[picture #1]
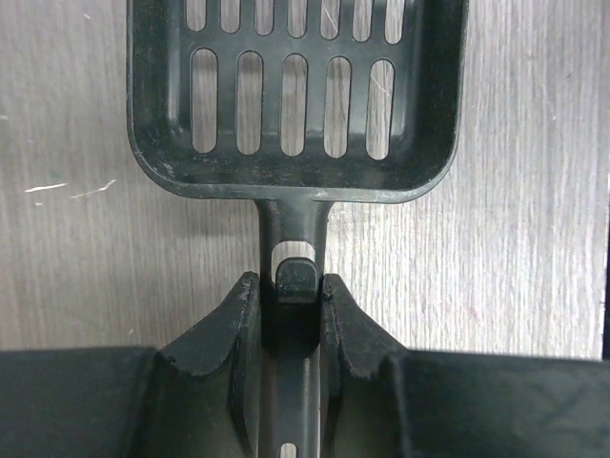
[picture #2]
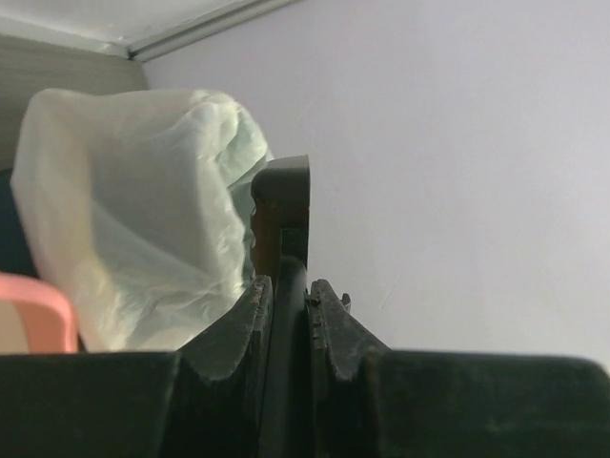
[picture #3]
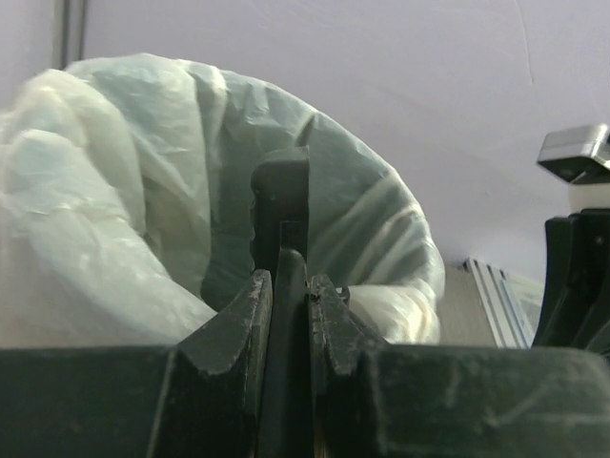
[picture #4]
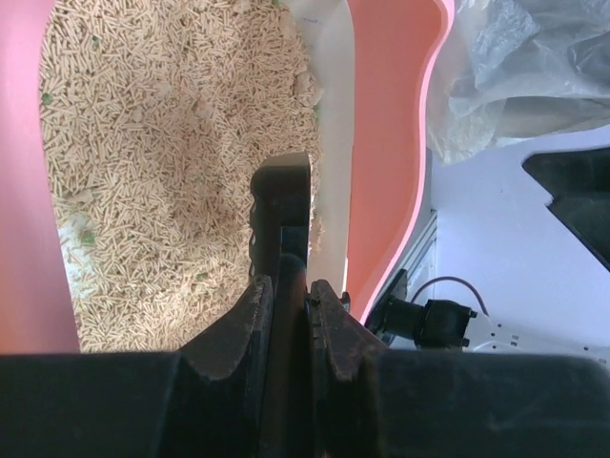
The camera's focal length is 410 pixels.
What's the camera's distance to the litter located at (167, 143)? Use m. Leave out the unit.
0.269
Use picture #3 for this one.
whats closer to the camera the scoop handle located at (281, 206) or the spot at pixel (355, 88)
scoop handle located at (281, 206)
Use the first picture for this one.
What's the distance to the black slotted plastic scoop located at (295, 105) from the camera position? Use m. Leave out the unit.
0.149
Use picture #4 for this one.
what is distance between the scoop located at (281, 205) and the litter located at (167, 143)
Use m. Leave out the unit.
0.131
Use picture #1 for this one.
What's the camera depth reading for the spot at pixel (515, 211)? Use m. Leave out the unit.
0.201
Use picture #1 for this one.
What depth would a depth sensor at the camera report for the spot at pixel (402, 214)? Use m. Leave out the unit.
0.196
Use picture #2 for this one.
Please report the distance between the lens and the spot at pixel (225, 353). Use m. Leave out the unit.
0.076
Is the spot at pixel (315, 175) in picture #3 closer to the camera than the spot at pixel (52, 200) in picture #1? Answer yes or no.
No.
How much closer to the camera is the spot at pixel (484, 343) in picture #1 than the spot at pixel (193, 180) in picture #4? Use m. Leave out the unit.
0.085
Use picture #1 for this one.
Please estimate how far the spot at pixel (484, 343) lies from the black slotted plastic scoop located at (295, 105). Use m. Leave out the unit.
0.149
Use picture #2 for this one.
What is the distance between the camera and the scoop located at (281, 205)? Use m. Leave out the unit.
0.178
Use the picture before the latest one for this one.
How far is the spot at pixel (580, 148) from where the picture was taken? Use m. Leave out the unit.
0.264
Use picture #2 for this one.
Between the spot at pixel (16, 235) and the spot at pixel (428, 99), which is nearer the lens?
spot at pixel (16, 235)
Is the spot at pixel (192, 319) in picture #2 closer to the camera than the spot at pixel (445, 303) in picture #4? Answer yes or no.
Yes.
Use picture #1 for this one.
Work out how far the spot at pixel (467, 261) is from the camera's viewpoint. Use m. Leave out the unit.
0.201
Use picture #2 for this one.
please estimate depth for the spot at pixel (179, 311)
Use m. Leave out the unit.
0.313
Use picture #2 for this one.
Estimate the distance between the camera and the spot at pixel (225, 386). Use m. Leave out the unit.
0.049
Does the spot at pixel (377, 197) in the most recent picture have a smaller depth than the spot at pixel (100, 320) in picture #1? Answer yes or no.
No.
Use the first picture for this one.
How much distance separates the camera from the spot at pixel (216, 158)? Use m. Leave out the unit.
0.140
